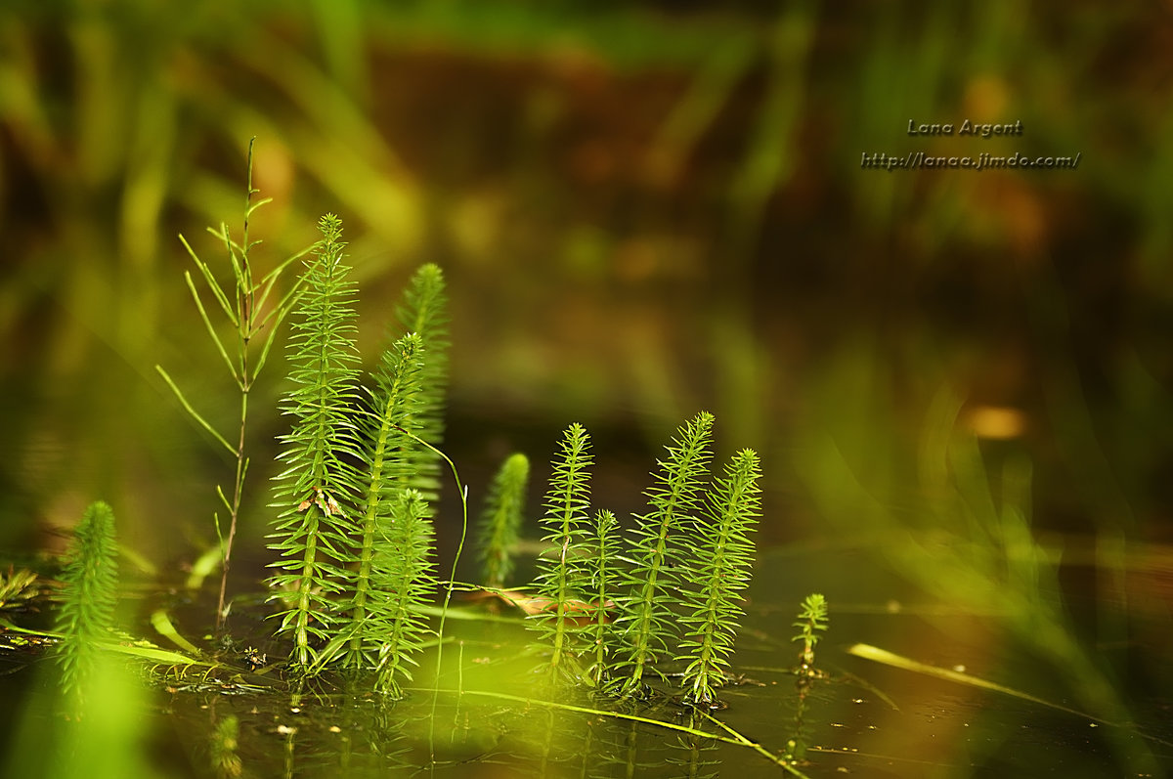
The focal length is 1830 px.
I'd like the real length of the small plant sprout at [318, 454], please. about 7.4 in
